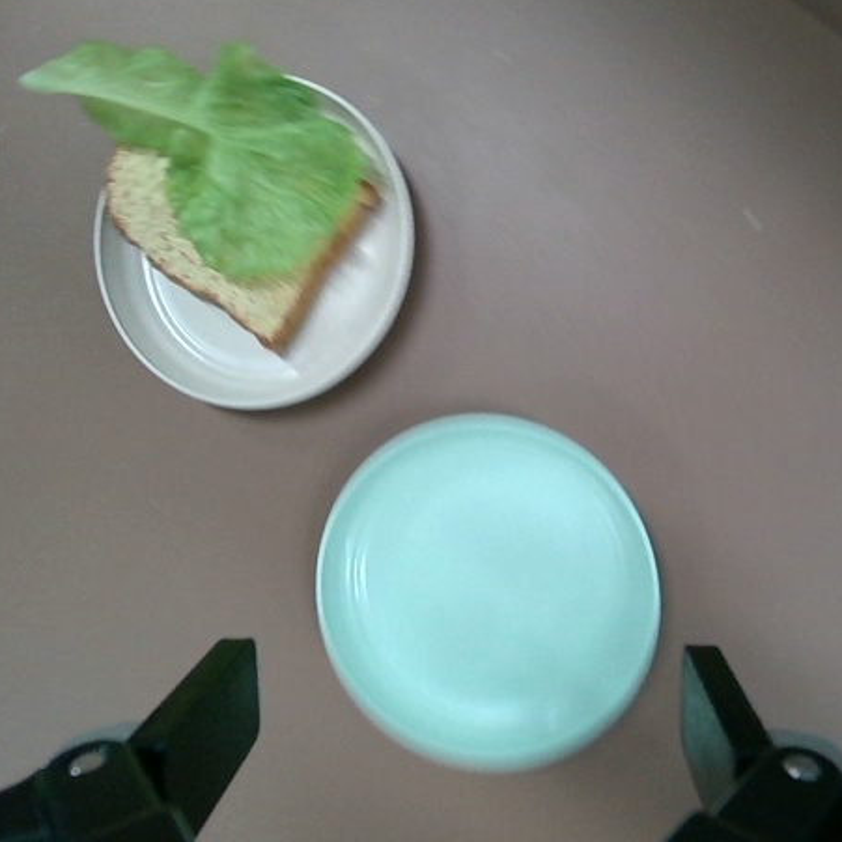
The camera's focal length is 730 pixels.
Horizontally in the frame, is the hand to the right or left of the brown bread slice? -> Right
In terms of horizontal position, does the gripper sit left of the green lettuce leaf? Answer yes or no. -> No
Direction check: does moving the mint-green plate at (488,590) to the brown bread slice mean going left or right in the image? -> Left
Is the gripper's fingertip position short of the green lettuce leaf after moving 0.18 m forward? Answer yes or no. -> Yes
